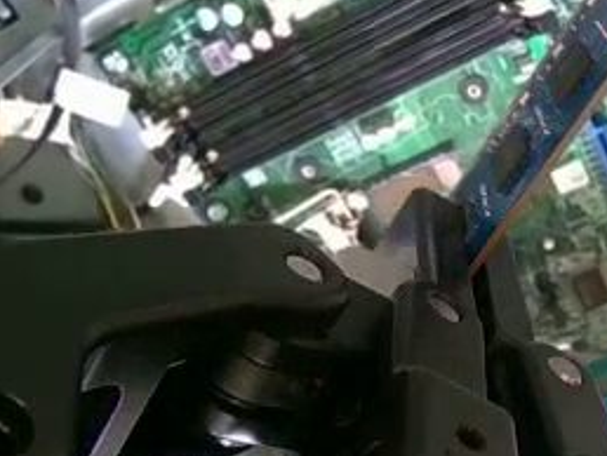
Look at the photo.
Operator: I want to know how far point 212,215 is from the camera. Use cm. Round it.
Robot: About 40 cm from the camera.
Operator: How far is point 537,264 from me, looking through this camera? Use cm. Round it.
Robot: Its depth is about 39 cm.
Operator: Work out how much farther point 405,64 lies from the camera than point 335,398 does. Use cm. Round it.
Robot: About 24 cm further away.
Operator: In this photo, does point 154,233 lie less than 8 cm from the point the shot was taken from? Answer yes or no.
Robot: No
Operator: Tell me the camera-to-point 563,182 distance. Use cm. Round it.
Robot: Looks like 37 cm.
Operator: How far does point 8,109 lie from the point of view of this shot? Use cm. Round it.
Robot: The depth is 36 cm.
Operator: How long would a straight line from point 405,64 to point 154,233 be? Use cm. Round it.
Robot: Roughly 26 cm.
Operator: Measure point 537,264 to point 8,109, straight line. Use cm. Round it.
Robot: About 22 cm apart.
